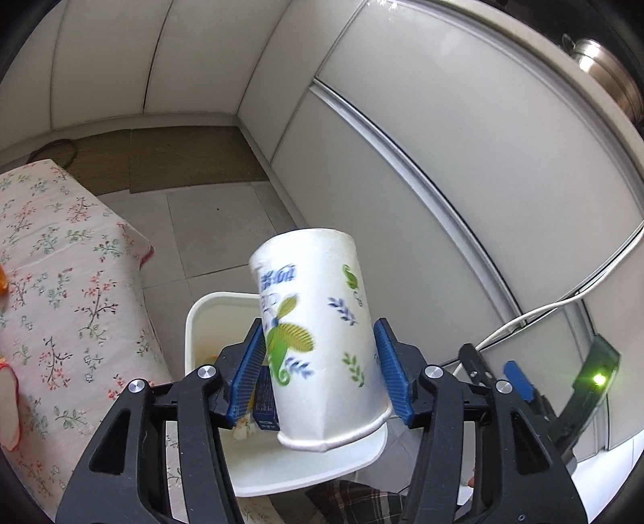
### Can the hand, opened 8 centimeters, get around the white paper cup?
yes

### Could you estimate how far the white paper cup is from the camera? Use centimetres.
Around 7.8 centimeters.

